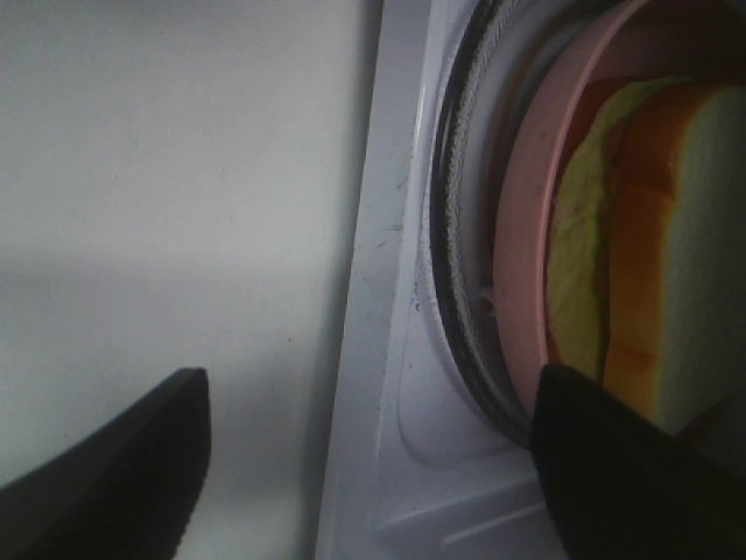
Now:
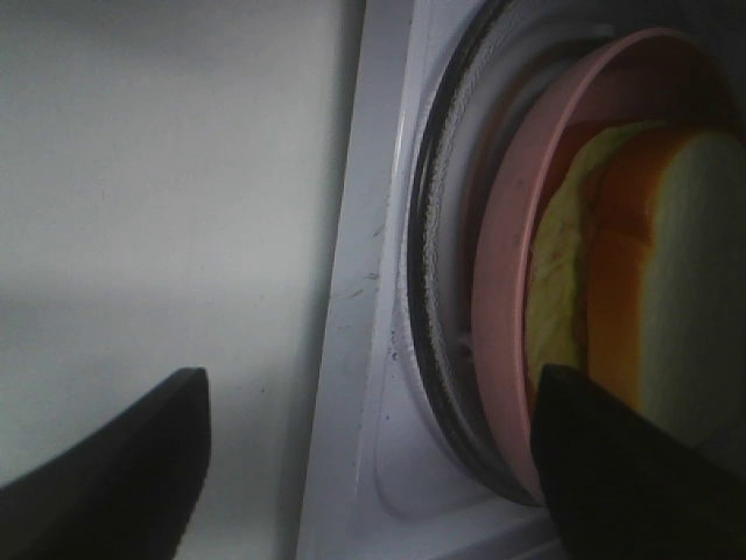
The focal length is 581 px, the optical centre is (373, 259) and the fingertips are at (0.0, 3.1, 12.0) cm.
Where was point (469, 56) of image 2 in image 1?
[492, 8]
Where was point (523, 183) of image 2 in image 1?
[547, 135]
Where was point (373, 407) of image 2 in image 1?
[396, 356]
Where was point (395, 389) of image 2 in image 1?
[418, 338]
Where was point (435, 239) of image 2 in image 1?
[457, 192]
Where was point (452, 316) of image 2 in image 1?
[474, 269]
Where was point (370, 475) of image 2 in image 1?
[393, 421]
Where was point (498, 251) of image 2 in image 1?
[520, 202]
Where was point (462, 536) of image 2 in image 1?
[483, 482]
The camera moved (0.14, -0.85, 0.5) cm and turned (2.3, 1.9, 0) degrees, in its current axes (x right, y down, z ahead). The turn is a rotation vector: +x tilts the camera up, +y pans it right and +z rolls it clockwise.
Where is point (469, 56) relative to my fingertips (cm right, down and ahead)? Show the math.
Same point in image 1: (492, 8)
Lens distortion: small
Corrected for the turn = (492, 8) rotated by (-2.3, -1.9, 0) degrees = (470, 37)
Shift in y = 37 - 56 = -19 px
Pixels from centre = 37 - 259 = -222 px
Depth = (focal length * move down - pixels from centre * move ahead) / shift = (581 * (-0.85) - (-222) * 0.5) / (-19) = (-493.85 - (-111)) / (-19) = -382.85 / (-19) = 20.2 cm
Right of the camera = (x - centre x) * depth / focal length = (469 - 373) * 20.2 / 581 = 3.3 cm
Down from the camera = (y - centre y) * depth / focal length = (56 - 259) * 20.2 / 581 = -7.1 cm
From the fingertips = (right, down, depth) - fingertips = (3.3, -7.1, 20.2) - (0.0, 3.1, 12.0) = (3.3, -10.2, 8.2) cm
Would closing now pinch that exact spot? no
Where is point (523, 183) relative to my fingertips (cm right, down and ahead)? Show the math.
Same point in image 1: (547, 135)
Lens distortion: small
Corrected for the turn = (547, 135) rotated by (-2.3, -1.9, 0) degrees = (525, 160)
Shift in y = 160 - 183 = -23 px
Pixels from centre = 160 - 259 = -99 px
Depth = (focal length * move down - pixels from centre * move ahead) / shift = (581 * (-0.85) - (-99) * 0.5) / (-23) = (-493.85 - (-49.5)) / (-23) = -444.35 / (-23) = 19.3 cm
Right of the camera = (x - centre x) * depth / focal length = (523 - 373) * 19.3 / 581 = 5.0 cm
Down from the camera = (y - centre y) * depth / focal length = (183 - 259) * 19.3 / 581 = -2.5 cm
From the fingertips = (right, down, depth) - fingertips = (5.0, -2.5, 19.3) - (0.0, 3.1, 12.0) = (5.0, -5.6, 7.3) cm
Would closing now pinch that exact spot? no
